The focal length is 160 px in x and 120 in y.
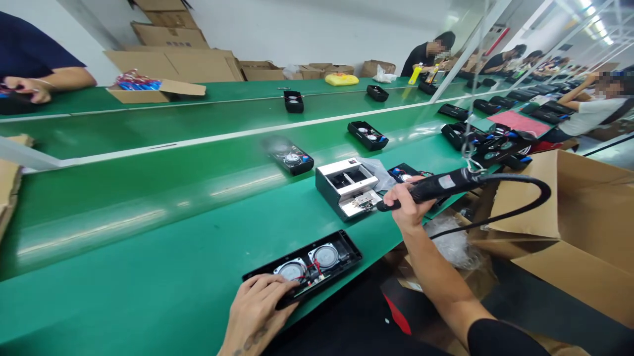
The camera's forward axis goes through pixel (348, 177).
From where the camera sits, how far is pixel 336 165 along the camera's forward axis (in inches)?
16.67

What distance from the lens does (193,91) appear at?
2.601 ft

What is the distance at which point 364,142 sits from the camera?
0.723 metres

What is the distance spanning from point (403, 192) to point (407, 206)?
0.098 feet

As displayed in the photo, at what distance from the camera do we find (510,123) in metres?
1.161

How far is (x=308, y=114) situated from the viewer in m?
0.957

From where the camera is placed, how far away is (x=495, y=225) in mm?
669

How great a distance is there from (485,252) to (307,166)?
1.086 meters

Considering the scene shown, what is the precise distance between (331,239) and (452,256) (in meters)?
0.807

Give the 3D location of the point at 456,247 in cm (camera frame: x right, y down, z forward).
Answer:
(59.3, 51.1, 85.1)

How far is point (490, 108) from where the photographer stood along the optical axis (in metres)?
1.290

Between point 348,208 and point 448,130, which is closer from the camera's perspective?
point 348,208

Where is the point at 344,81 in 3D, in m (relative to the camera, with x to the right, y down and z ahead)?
(-0.030, -1.046, 1.272)

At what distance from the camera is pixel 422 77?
1818mm

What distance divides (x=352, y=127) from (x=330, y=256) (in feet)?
2.261

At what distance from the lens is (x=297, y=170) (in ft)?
1.812

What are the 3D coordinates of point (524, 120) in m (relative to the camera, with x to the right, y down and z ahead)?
(1.510, -0.651, 1.330)

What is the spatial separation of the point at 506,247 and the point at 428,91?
1.815 m

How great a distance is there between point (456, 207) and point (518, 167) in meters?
0.449
